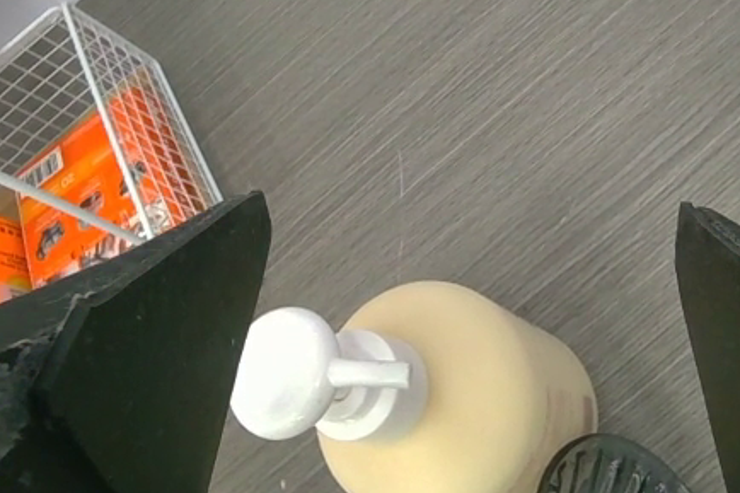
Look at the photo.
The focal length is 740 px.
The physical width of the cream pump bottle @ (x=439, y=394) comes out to 7.2 centimeters.
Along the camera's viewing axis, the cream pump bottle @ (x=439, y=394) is 21.8 centimeters out.
